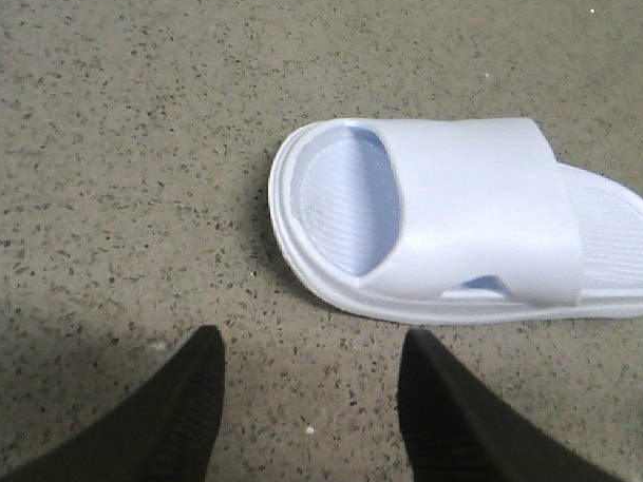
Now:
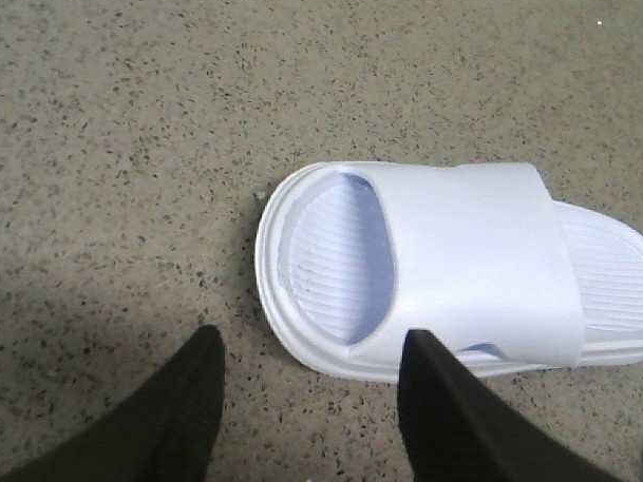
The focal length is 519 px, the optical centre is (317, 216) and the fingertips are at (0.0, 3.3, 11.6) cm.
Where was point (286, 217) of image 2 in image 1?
[297, 158]
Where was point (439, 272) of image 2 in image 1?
[443, 210]
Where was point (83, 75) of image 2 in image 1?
[103, 39]
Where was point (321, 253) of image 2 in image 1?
[330, 199]
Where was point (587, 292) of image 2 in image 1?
[587, 244]
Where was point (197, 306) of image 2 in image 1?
[214, 246]
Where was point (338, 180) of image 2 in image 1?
[345, 135]
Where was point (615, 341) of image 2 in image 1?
[616, 289]
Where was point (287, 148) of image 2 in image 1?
[295, 111]
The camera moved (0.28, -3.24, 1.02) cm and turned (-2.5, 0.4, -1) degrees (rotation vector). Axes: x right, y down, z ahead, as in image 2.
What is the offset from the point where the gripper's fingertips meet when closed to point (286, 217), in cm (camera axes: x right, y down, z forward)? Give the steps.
In image 1: (297, 158)
Lens distortion: small
Corrected for the turn = (297, 158) rotated by (2.5, -0.4, 1) degrees = (294, 135)
Parallax in y = 135 - 217 = -82 px
Pixels from centre = 135 - 216 = -81 px
Depth = (focal length × move down - pixels from centre × move ahead) / parallax = (519 × (-3.24) - (-81) × 1.02) / (-82) = (-1681.56 - (-82.62)) / (-82) = -1598.94 / (-82) = 19.5 cm
Right of the camera = (x - centre x) × depth / focal length = (286 - 317) × 19.5 / 519 = -1.2 cm
Down from the camera = (y - centre y) × depth / focal length = (217 - 216) × 19.5 / 519 = 0.0 cm
Offset = (right, down, depth) - fingertips = (-1.2, 0.0, 19.5) - (0.0, 3.3, 11.6) = (-1.2, -3.3, 7.9) cm
Between the fingers? no
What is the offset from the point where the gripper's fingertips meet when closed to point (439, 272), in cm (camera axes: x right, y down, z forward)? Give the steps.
In image 1: (443, 210)
Lens distortion: small
Corrected for the turn = (443, 210) rotated by (2.5, -0.4, 1) degrees = (440, 190)
Parallax in y = 190 - 272 = -82 px
Pixels from centre = 190 - 216 = -26 px
Depth = (focal length × move down - pixels from centre × move ahead) / parallax = (519 × (-3.24) - (-26) × 1.02) / (-82) = (-1681.56 - (-26.52)) / (-82) = -1655.04 / (-82) = 20.2 cm
Right of the camera = (x - centre x) × depth / focal length = (439 - 317) × 20.2 / 519 = 4.7 cm
Down from the camera = (y - centre y) × depth / focal length = (272 - 216) × 20.2 / 519 = 2.2 cm
Offset = (right, down, depth) - fingertips = (4.7, 2.2, 20.2) - (0.0, 3.3, 11.6) = (4.7, -1.1, 8.6) cm
Between the fingers? no
